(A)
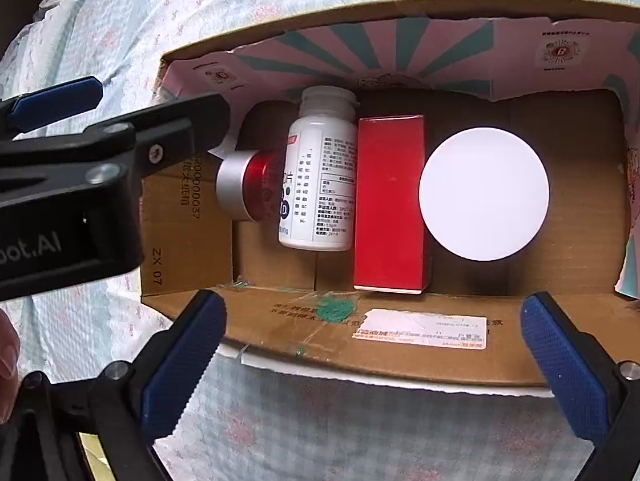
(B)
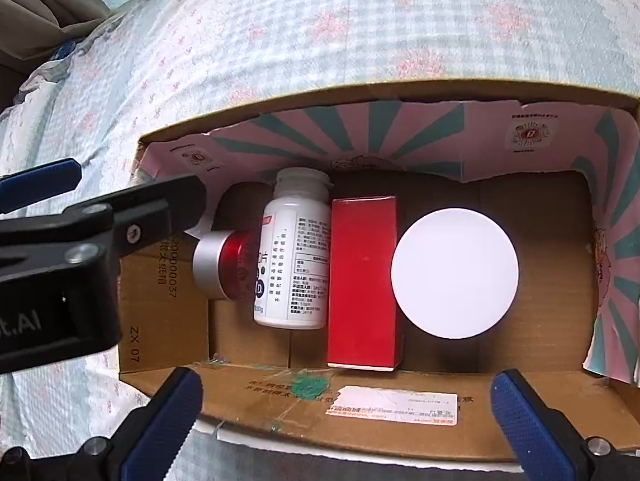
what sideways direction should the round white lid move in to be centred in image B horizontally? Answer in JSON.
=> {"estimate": "left"}
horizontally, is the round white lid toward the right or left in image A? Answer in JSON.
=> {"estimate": "right"}
